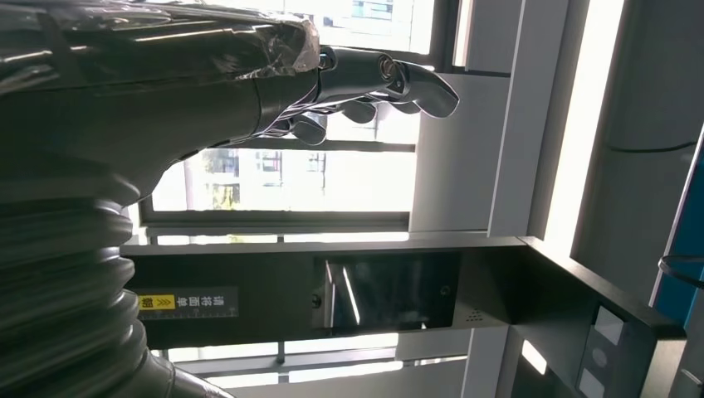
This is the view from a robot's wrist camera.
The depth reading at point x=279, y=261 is 51.3 cm.
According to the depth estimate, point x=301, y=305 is 53.8 cm from the camera.
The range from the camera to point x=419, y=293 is 56.2 cm.
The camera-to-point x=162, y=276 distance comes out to 49.8 cm.
